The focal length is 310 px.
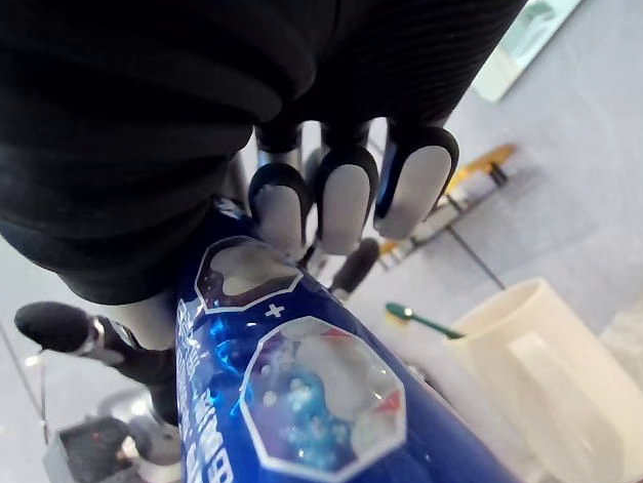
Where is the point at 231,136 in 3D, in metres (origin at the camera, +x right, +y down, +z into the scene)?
(-0.018, -0.021, 0.065)

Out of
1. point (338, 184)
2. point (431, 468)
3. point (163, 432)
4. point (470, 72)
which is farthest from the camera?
point (163, 432)

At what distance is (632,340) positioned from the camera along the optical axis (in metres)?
0.294

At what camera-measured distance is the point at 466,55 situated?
0.218ft

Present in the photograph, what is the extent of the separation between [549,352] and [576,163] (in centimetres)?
33.9

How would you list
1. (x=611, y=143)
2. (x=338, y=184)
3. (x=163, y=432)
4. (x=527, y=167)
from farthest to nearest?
1. (x=527, y=167)
2. (x=611, y=143)
3. (x=163, y=432)
4. (x=338, y=184)

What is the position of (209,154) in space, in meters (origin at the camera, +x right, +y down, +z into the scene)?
(-0.023, -0.017, 0.064)

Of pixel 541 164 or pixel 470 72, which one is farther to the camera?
pixel 541 164

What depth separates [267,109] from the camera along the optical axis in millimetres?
64

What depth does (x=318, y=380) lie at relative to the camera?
0.162 ft

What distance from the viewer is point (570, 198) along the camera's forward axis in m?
0.450

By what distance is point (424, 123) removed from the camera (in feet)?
0.283

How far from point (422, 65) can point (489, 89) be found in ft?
1.622

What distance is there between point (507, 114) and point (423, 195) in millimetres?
467

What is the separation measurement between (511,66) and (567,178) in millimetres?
171

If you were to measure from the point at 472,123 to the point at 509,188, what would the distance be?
118 millimetres

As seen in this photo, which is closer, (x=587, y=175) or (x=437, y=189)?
(x=437, y=189)

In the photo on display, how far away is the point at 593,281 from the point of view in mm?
467

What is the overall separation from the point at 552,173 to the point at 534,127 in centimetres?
7.0

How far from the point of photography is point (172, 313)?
90 mm

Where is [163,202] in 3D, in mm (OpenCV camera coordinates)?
(-33, -8, 64)

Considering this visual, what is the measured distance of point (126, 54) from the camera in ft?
0.132
